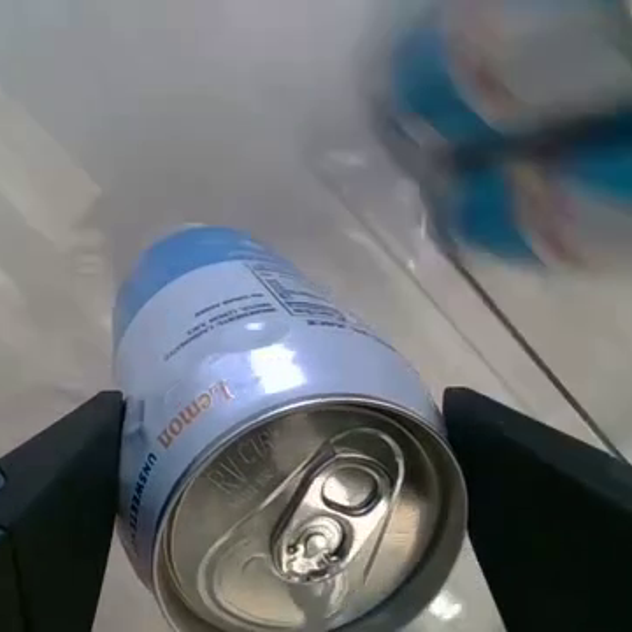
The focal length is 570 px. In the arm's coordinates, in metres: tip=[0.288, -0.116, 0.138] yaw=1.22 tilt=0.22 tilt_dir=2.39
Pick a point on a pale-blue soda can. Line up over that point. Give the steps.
Pale-blue soda can: pixel (267, 439)
Going straight down, the gripper lands at: (289, 413)
Offset right in the image ≈ -0.007 m
Offset up in the image ≈ 0.003 m
Image right, in the arm's axes = (cos(yaw), sin(yaw)) = (cos(1.22), sin(1.22)) = (0.344, 0.939)
Image up, in the arm's axes = (-sin(yaw), cos(yaw)) = (-0.939, 0.344)
Move = offset right · image right + offset up · image up = -0.007 · (0.344, 0.939) + 0.003 · (-0.939, 0.344) = (-0.005, -0.006) m
Target = tip + move = (0.288, -0.116) + (-0.005, -0.006) = (0.283, -0.122) m
Length of the move = √((-0.005)² + (-0.006)²) = 0.008 m
Lined up already (within 0.02 m)? 0.008 < 0.02, so yes
